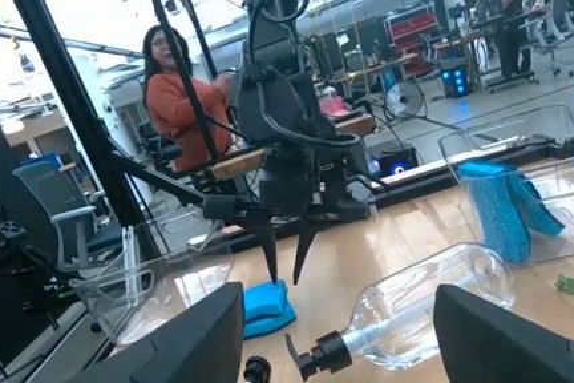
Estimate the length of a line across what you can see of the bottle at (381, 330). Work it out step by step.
Actual span ~ 20.1 cm
Edges: (300, 371), (507, 267)
Span in the image = sqrt((507 - 300)**2 + (371 - 267)**2) = 232 px
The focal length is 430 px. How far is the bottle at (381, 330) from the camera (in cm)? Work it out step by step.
Distance from the camera = focal length * actual span / span in the image = 430 * 20.1 / 232 = 37.3 cm
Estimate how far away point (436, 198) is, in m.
0.737
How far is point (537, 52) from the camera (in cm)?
459.2
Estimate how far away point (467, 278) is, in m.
0.373
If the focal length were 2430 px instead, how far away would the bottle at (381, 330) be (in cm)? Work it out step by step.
Distance from the camera = focal length * actual span / span in the image = 2430 * 20.1 / 232 = 210.5 cm
